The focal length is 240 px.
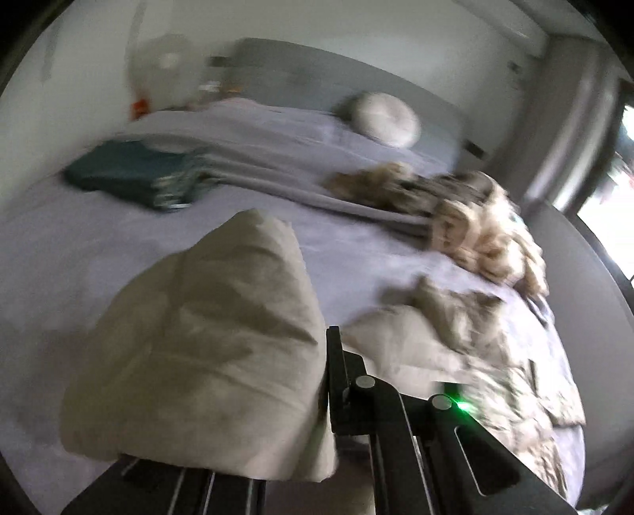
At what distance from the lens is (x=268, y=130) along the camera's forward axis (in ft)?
2.643

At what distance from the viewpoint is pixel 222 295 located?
9.8 cm

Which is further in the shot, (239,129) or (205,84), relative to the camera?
(205,84)

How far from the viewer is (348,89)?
3.803ft

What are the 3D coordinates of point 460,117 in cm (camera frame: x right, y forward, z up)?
(97.3, 121.6, 104.0)

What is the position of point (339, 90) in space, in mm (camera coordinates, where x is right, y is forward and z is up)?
(128, 1167, 1065)

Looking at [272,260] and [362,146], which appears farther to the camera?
[362,146]

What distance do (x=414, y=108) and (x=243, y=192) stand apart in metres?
1.347

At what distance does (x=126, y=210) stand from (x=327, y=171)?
562 millimetres

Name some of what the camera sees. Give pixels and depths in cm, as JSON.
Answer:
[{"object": "round white cushion", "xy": [386, 118], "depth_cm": 110.5}, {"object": "folded teal garment", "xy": [131, 170], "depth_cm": 37.2}, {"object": "crumpled tan fleecy garment", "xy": [475, 221], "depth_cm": 50.2}, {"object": "grey headboard", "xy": [300, 75], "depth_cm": 110.9}, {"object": "lilac sheet", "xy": [344, 253], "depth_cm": 46.4}]

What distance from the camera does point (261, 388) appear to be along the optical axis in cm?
7.0

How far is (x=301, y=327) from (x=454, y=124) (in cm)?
179.8

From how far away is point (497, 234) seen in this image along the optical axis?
54.7 cm

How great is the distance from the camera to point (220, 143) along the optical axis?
1.915 feet

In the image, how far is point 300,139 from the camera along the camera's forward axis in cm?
82.5

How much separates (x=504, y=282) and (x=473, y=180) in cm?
32.0

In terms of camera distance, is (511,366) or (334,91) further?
(334,91)

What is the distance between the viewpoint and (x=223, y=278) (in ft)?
0.340
